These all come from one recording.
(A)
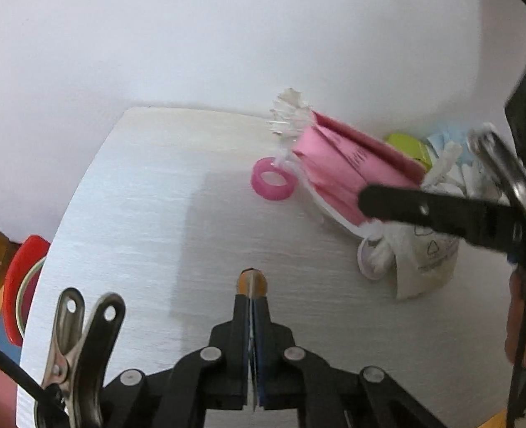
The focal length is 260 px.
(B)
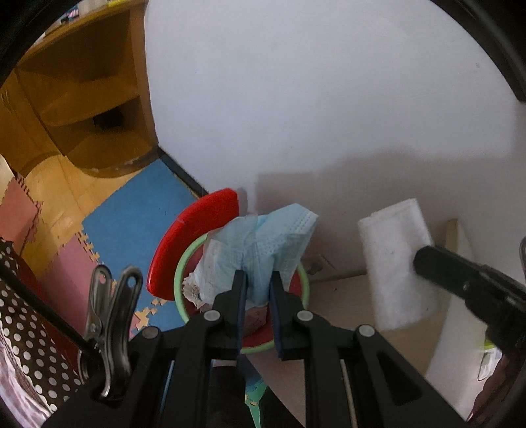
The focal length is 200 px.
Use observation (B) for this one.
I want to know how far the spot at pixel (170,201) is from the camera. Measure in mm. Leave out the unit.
856

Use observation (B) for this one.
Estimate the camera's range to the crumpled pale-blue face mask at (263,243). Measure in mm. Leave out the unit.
125

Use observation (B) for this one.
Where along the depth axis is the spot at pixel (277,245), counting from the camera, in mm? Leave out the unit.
123

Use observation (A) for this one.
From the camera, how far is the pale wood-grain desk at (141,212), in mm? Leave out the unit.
195

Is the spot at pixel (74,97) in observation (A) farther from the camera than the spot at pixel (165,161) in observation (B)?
No.

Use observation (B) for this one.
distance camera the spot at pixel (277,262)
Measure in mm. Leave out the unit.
125

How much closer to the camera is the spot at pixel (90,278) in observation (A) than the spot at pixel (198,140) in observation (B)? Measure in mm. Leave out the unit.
378

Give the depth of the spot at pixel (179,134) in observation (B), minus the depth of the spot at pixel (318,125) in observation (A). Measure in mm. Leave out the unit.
430

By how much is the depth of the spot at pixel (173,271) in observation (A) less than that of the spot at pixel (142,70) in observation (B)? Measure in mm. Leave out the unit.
232

